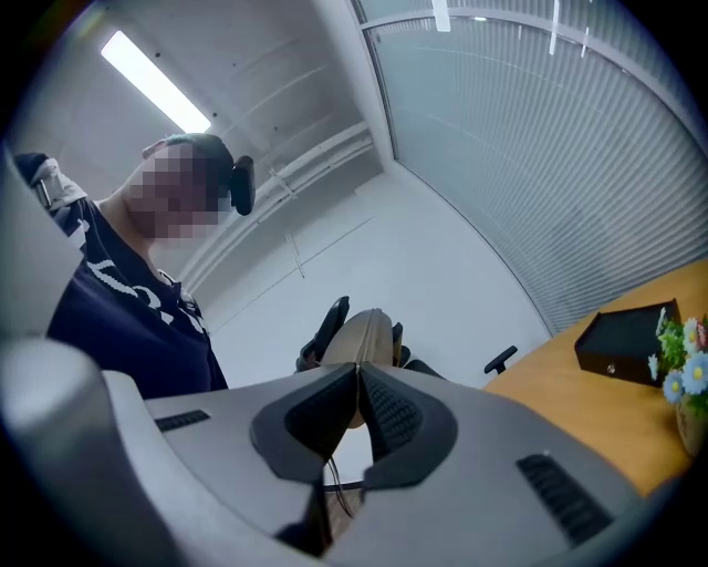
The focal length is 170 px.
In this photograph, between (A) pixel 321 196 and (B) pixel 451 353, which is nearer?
(B) pixel 451 353

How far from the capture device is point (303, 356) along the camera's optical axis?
0.248 m

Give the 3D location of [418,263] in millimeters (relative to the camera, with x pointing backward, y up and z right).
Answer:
(-1302, 147, 498)

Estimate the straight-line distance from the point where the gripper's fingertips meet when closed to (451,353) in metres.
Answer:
1.240

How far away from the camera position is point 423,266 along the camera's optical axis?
1.281 metres

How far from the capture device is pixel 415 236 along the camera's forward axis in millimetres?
1374

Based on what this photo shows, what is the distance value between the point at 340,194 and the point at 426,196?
1005mm

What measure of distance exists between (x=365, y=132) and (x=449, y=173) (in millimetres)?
1060

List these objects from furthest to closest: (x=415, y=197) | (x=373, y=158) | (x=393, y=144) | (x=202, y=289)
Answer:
(x=202, y=289), (x=373, y=158), (x=415, y=197), (x=393, y=144)

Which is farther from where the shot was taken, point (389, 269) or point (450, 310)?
point (389, 269)

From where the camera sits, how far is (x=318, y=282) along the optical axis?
1.564 meters

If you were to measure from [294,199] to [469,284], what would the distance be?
226.0 cm

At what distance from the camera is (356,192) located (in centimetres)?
176.0

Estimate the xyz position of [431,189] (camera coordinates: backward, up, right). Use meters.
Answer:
(-1.171, 0.726, 0.595)

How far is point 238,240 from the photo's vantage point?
166.6cm

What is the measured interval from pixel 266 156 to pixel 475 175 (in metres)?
2.137

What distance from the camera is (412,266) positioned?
131.3cm

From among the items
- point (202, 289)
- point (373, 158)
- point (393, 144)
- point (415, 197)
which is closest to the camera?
point (393, 144)

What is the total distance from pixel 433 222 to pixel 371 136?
108.3cm

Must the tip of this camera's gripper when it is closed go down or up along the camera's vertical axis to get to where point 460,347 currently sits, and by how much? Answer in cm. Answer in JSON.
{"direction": "down", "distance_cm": 41.3}

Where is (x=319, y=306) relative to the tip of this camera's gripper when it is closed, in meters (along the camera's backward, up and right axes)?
(-1.384, -0.174, -0.338)

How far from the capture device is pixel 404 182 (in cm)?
148.7

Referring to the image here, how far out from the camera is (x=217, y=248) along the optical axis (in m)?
1.603

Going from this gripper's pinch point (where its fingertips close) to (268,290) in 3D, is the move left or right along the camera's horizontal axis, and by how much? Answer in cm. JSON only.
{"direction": "left", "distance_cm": 99.1}

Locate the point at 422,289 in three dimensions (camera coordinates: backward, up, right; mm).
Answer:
(-1237, -64, 499)

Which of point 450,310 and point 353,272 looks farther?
point 353,272

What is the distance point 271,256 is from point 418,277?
5.478 feet
